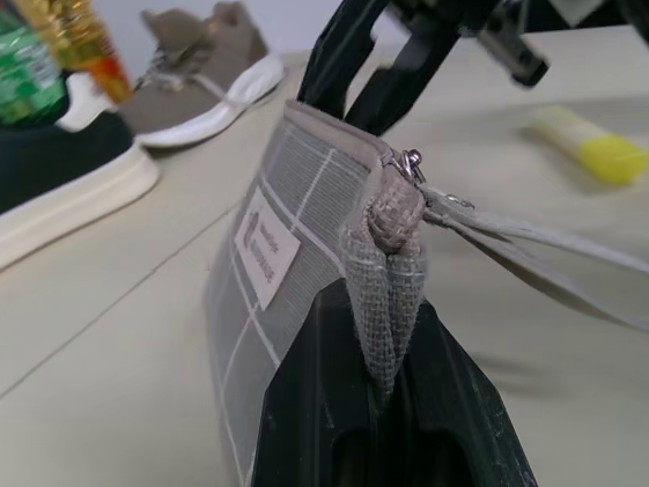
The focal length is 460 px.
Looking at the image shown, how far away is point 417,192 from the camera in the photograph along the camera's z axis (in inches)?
2.88

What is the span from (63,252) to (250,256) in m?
0.27

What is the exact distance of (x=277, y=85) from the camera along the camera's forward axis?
601 millimetres

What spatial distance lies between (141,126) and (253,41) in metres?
0.19

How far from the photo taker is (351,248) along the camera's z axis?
2.52 inches

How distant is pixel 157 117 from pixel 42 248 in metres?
0.18

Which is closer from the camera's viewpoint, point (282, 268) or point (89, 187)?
point (282, 268)

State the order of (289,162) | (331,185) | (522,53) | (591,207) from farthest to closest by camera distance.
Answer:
(591,207)
(522,53)
(289,162)
(331,185)

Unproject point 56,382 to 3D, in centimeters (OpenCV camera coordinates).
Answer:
(-14.2, 7.4, 23.6)

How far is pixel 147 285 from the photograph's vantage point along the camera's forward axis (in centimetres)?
29.2

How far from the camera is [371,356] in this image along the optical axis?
0.06 meters

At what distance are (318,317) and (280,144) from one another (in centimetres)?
10.4

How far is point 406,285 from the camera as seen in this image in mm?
64

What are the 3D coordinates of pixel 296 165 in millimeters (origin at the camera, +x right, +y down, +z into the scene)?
(-9, -25, 146)

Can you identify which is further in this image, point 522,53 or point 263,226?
point 522,53

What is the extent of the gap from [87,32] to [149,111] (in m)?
0.14

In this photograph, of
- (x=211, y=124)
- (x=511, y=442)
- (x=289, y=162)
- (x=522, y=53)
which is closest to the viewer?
(x=511, y=442)

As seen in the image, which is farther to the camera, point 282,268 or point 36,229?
point 36,229

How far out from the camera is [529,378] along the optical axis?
0.18 metres

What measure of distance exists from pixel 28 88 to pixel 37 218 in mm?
101

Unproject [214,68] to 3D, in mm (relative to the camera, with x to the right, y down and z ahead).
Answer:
(-123, -196, 510)

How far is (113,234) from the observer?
1.199 feet

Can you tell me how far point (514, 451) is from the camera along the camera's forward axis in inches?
2.26
